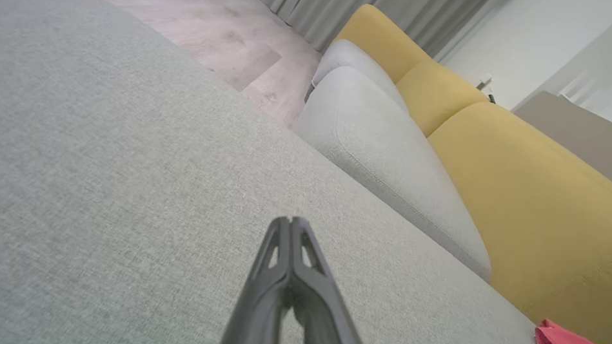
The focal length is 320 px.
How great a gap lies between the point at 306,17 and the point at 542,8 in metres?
2.059

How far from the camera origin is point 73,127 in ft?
0.617

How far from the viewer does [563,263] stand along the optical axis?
0.714 meters

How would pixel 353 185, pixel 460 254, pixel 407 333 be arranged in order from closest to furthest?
pixel 407 333 → pixel 353 185 → pixel 460 254

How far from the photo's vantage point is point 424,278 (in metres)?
0.342

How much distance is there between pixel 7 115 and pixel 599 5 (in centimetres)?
249.1

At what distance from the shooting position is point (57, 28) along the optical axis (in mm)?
256

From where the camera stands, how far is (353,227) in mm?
321

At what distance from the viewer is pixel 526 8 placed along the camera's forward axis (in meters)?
2.431

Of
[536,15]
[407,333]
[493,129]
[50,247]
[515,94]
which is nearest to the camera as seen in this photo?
[50,247]

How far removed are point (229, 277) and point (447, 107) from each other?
176.4 centimetres

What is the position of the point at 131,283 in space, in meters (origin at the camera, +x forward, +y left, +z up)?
(0.144, 0.086, -0.054)

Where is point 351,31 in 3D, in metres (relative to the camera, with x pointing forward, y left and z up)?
(2.888, -0.390, 1.225)

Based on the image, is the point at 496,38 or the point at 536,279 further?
the point at 496,38

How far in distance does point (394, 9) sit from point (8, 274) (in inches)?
148.20

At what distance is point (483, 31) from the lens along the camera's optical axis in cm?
281.3

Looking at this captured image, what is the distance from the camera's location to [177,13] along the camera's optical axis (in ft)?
5.077

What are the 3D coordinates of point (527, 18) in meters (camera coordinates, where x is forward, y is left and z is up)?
(2.324, -1.549, 1.075)

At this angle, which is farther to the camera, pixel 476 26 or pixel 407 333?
pixel 476 26

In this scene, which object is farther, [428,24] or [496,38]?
[428,24]

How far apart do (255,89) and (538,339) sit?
1.382 meters

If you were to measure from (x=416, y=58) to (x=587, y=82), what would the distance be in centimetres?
125.4

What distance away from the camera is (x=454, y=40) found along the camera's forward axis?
128.95 inches
